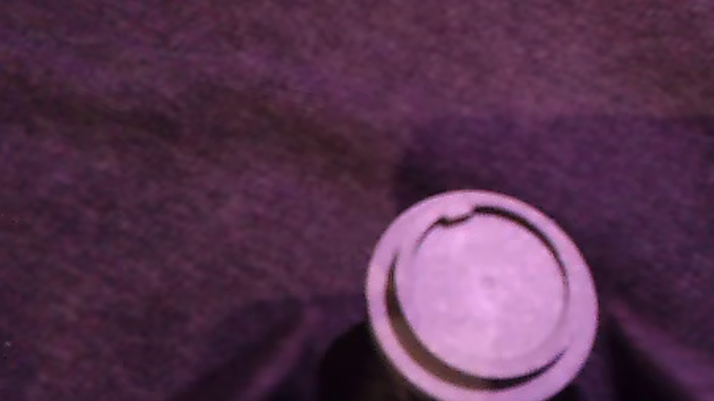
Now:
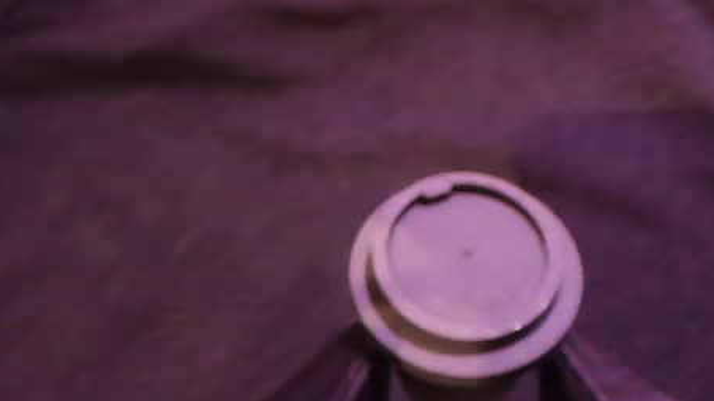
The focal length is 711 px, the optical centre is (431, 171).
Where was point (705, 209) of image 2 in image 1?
out of view
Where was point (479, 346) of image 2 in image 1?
moved
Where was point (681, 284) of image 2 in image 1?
out of view
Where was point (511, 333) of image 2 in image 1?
moved
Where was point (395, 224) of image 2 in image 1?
moved
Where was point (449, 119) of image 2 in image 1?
[331, 72]
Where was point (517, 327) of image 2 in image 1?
moved
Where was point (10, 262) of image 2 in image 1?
out of view
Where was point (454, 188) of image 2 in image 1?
moved
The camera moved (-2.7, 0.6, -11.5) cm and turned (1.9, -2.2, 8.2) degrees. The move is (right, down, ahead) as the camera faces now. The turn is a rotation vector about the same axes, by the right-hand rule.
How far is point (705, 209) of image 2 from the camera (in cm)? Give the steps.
Match in image 1: out of view, so can't triangulate
Depth ≈ 26.9 cm
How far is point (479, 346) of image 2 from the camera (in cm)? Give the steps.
Match in image 1: it moved, so can't triangulate
Depth ≈ 10.0 cm
